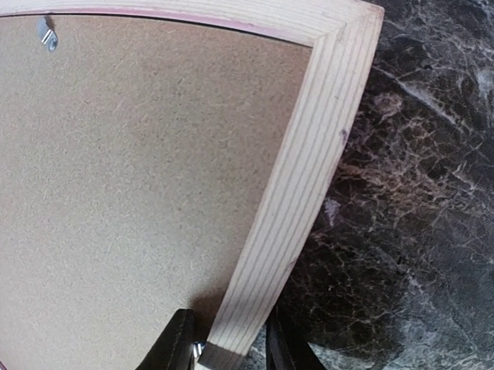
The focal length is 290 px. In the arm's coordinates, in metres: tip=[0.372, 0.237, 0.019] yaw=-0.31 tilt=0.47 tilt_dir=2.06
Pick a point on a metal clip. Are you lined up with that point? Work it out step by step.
Metal clip: pixel (47, 36)
Going straight down, the gripper lands at: (231, 321)
Offset right in the image ≈ -0.095 m
Offset up in the image ≈ 0.119 m
Image right, in the arm's axes = (cos(yaw), sin(yaw)) = (cos(-0.31), sin(-0.31)) = (0.952, -0.305)
Image up, in the arm's axes = (-sin(yaw), cos(yaw)) = (0.305, 0.952)
Move = offset right × image right + offset up × image up = -0.095 × (0.952, -0.305) + 0.119 × (0.305, 0.952) = (-0.054, 0.142) m
Goal = tip + move = (0.372, 0.237) + (-0.054, 0.142) = (0.318, 0.379) m
Distance to move = √((-0.054)² + 0.142²) = 0.152 m
Lined up (within 0.02 m)? 0.152 ≥ 0.02, so no
